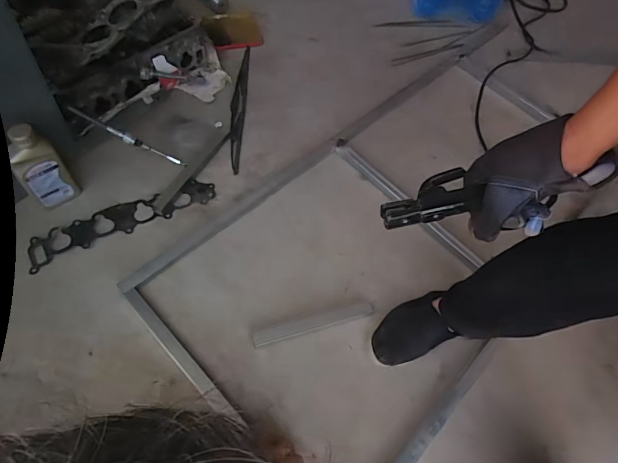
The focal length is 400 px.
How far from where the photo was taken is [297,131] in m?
1.051

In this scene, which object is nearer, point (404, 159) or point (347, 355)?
point (347, 355)

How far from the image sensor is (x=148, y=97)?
95.3 cm

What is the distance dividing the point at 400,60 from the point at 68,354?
115.3 centimetres

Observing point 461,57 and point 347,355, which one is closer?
point 347,355

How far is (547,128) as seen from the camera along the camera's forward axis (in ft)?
1.446

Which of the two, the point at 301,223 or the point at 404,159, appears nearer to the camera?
the point at 301,223

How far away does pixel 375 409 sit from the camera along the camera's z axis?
74.0cm

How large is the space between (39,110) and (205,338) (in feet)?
1.911

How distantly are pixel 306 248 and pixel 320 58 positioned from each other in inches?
25.67

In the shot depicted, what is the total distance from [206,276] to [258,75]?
2.024 feet

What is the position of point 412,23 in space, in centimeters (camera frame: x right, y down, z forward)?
(34.8, -69.8, 135.8)

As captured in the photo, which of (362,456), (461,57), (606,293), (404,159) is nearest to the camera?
(606,293)

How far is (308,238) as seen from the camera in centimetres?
89.7

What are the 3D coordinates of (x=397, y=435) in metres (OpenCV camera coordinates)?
(0.157, 0.364, 0.720)

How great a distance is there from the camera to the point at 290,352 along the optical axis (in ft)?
2.499

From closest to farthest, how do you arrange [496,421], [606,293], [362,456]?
[606,293] < [362,456] < [496,421]

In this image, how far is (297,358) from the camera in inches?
29.86

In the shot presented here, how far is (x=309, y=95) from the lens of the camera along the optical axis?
1143 mm

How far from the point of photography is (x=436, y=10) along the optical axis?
135.0cm

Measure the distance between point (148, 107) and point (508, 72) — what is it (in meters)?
1.055

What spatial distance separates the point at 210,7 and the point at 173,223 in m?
0.800

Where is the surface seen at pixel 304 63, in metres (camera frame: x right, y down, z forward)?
(-0.013, -0.499, 1.204)
